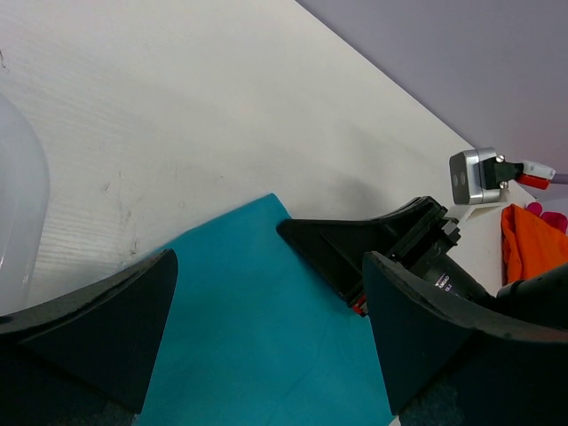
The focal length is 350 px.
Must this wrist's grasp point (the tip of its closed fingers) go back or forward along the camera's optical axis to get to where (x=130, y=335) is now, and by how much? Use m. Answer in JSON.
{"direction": "back", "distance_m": 0.044}

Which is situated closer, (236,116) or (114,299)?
(114,299)

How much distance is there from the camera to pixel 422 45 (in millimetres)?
395

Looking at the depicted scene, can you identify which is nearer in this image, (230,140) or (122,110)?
(122,110)

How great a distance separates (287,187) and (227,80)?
10.4 cm

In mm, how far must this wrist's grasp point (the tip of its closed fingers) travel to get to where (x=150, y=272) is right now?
50

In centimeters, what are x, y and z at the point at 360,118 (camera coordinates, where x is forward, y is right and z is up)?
(39.8, 9.0, 11.2)

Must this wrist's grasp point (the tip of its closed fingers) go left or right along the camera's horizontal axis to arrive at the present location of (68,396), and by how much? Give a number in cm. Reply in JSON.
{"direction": "left", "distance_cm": 4.1}

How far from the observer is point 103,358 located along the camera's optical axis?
0.09 m

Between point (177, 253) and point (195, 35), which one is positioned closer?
point (177, 253)

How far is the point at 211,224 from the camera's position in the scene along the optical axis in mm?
257

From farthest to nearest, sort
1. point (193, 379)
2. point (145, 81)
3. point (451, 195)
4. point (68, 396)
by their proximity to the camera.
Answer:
point (451, 195) > point (145, 81) > point (193, 379) > point (68, 396)

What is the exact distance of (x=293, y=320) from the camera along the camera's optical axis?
0.895ft

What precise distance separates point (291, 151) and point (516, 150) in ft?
1.58

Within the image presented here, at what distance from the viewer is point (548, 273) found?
0.702 feet

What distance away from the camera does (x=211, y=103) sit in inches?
10.92

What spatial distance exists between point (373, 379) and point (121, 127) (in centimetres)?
28.3

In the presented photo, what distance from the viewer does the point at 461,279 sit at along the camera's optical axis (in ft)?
0.83

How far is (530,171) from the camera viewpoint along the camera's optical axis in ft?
0.81

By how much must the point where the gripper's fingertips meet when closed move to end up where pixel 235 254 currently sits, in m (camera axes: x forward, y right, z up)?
(0.107, -0.029, -0.010)

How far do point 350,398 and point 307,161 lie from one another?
0.690ft

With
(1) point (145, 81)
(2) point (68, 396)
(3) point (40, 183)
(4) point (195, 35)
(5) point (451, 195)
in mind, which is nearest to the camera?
(2) point (68, 396)

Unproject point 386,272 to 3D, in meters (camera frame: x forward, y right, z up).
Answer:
(0.117, 0.035, -0.019)

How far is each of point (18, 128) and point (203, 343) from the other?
169 millimetres

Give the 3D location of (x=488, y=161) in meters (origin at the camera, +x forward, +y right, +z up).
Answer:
(0.251, 0.150, 0.041)

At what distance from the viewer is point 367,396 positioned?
0.29m

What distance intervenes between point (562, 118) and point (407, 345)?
565 millimetres
